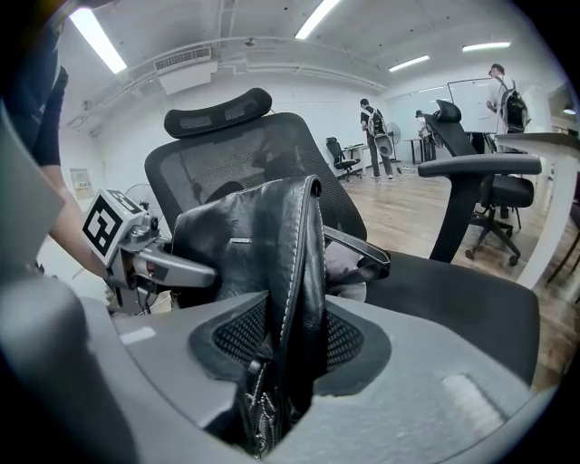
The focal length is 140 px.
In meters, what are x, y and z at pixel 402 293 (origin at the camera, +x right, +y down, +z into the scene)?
(0.210, 0.121, 0.198)

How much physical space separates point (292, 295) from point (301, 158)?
374 millimetres

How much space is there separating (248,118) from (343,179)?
333.7cm

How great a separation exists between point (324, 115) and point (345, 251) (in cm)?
388.2

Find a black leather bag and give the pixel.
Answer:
(264, 246)

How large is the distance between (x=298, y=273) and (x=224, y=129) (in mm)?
478

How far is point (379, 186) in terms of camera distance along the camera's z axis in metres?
2.171

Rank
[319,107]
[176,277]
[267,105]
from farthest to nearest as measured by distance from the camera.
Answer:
[319,107], [267,105], [176,277]

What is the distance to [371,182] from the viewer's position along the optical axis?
246.5cm

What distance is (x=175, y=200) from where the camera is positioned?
0.871 feet

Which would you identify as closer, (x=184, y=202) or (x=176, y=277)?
(x=176, y=277)

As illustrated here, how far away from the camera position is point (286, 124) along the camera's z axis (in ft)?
1.293

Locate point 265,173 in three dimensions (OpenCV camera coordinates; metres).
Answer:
(-0.061, -0.140, 0.332)

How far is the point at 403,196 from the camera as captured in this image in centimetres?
153.8

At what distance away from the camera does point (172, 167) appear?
281 millimetres

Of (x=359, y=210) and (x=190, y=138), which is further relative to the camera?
(x=359, y=210)

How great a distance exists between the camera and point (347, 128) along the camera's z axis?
3097mm

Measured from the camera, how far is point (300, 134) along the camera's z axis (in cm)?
39.4
